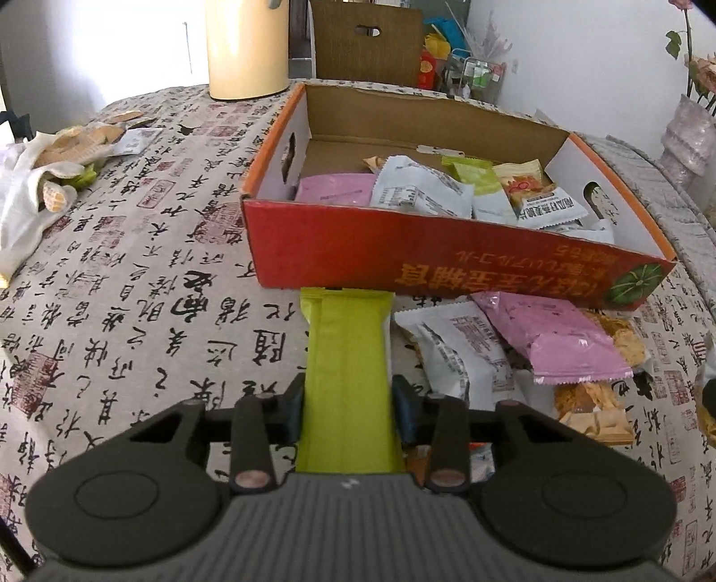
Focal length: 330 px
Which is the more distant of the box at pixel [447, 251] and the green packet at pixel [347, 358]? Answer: the box
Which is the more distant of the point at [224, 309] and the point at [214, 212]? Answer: the point at [214, 212]
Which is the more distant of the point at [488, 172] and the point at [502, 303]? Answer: the point at [488, 172]
